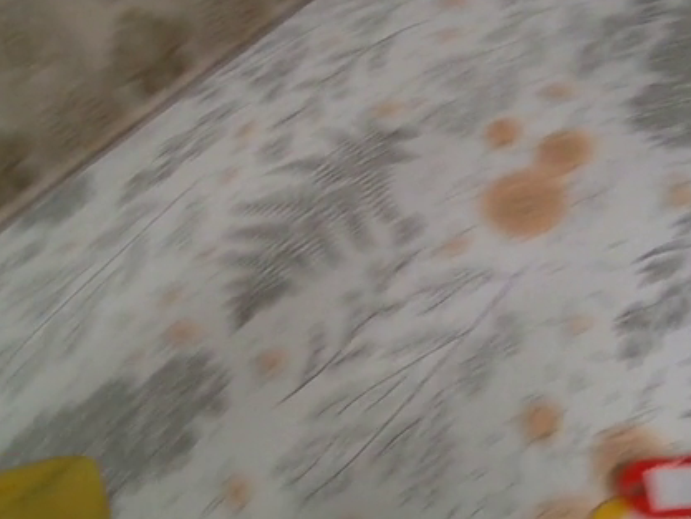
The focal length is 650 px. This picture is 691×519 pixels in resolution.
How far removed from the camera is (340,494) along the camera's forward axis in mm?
275

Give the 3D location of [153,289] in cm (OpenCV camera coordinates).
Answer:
(-10.8, 1.7, 37.8)

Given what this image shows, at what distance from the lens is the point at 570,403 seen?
266 millimetres

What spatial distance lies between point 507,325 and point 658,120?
152 mm

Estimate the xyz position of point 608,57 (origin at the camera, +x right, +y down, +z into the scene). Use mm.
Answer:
(162, -125, 380)

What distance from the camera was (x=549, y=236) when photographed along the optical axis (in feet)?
1.043

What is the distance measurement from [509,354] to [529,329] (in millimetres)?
16

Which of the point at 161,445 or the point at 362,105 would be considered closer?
the point at 161,445

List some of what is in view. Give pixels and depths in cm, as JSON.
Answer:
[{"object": "red tag", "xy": [686, 483], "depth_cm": 23.3}]

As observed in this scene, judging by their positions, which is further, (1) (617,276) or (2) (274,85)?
(2) (274,85)

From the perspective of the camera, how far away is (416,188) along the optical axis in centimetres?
36.4

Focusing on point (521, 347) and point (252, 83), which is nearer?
point (521, 347)

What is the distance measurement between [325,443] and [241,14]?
37.3 centimetres

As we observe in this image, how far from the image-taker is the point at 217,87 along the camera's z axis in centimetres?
48.0

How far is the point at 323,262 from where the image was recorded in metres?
0.352

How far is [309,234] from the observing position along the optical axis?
1.207 ft

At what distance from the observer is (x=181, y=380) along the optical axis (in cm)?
33.5

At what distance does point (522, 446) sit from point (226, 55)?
0.380 metres
